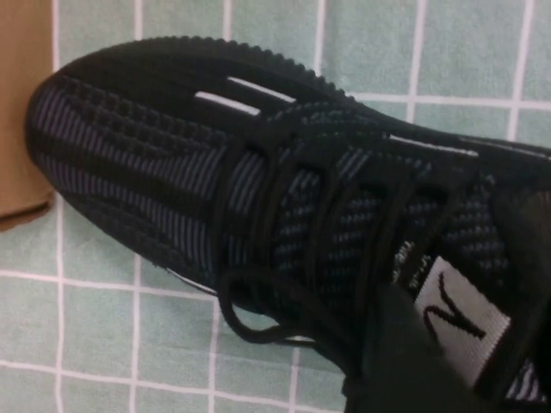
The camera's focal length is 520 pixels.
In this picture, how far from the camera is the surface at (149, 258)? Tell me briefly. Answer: Roughly 0.199 meters.
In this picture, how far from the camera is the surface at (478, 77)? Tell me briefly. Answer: Roughly 0.207 meters.
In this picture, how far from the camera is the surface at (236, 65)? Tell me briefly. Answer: Roughly 0.193 meters.
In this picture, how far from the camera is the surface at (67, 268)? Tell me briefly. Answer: Roughly 0.253 meters.
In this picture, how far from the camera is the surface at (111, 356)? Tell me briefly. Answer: Roughly 0.257 meters.
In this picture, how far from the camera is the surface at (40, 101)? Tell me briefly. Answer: Roughly 0.199 meters.
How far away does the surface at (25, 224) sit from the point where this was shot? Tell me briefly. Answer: Estimated at 0.253 meters.
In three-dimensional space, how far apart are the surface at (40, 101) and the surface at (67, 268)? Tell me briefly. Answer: Roughly 0.089 meters.
